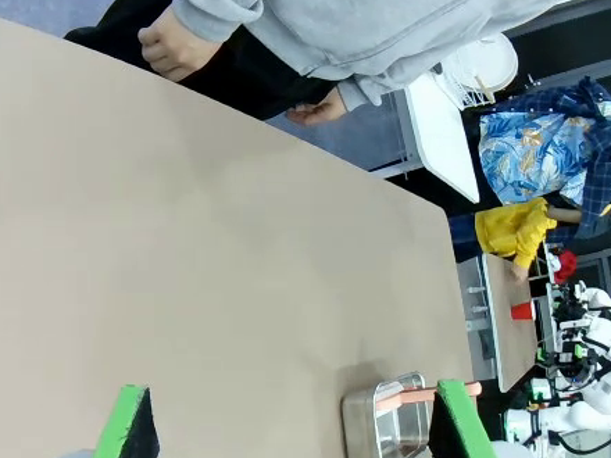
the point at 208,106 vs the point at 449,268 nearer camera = The point at 208,106
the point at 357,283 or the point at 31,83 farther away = The point at 357,283
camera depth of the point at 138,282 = 41 centimetres
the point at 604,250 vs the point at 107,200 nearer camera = The point at 107,200
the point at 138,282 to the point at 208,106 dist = 23 centimetres
